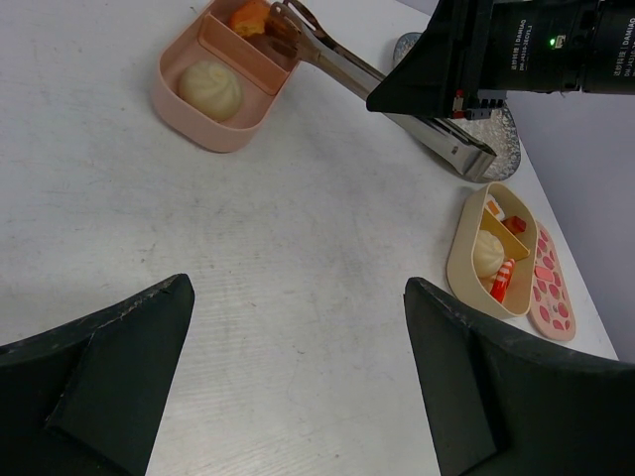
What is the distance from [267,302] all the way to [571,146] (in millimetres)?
646

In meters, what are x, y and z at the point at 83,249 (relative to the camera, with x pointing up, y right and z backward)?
(-0.006, -0.163, -0.278)

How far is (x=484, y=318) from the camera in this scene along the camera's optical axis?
0.099 meters

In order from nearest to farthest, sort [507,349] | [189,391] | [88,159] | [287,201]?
1. [507,349]
2. [189,391]
3. [88,159]
4. [287,201]

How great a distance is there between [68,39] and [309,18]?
21.5cm

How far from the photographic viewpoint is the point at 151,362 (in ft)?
0.374

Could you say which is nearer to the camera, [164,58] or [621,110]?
[164,58]

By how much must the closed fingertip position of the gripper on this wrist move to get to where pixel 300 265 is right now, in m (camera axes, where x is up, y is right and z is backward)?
(-0.005, -0.004, -0.217)

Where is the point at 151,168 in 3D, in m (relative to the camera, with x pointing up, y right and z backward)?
(0.062, -0.134, -0.327)

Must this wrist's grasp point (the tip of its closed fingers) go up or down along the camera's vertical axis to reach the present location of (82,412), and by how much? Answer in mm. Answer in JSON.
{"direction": "down", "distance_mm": 19}

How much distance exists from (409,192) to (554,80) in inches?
9.59

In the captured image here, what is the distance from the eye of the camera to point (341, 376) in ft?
1.131

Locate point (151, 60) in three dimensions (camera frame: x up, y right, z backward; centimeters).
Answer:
(17.2, -15.0, -36.6)

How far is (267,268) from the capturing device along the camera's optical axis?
0.347 metres

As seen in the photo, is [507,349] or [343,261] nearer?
[507,349]

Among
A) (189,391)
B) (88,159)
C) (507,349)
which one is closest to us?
(507,349)

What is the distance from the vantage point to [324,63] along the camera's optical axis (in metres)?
0.364

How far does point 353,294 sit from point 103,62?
12.25 inches

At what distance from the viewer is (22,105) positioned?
293 millimetres

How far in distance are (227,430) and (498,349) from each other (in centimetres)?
25.4

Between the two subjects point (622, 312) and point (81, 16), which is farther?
point (622, 312)

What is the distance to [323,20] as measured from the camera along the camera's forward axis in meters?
0.532

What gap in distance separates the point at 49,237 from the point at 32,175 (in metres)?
0.050

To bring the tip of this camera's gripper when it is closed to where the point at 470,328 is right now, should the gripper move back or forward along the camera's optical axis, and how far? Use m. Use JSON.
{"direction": "back", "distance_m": 0.058}

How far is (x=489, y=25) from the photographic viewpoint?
0.251 m

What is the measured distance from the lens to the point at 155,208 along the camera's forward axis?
1.036 feet

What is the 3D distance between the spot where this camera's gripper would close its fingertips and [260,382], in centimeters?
18.6
